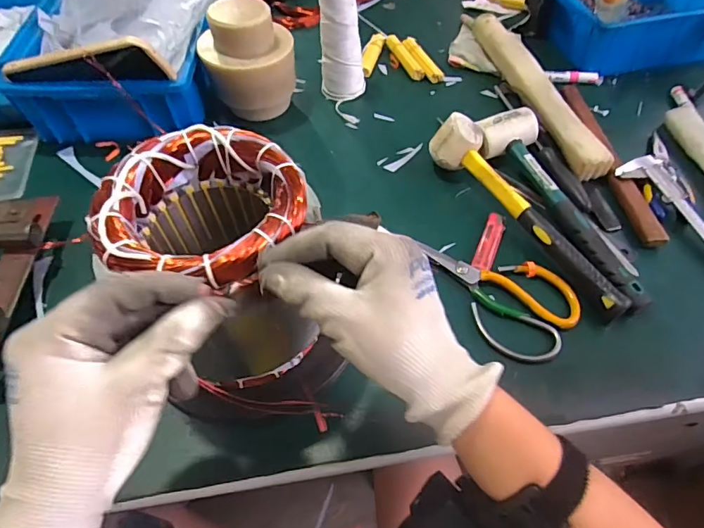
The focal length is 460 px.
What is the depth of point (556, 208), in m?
0.484
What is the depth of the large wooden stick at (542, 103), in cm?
62.9
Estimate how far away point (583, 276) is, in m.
0.464
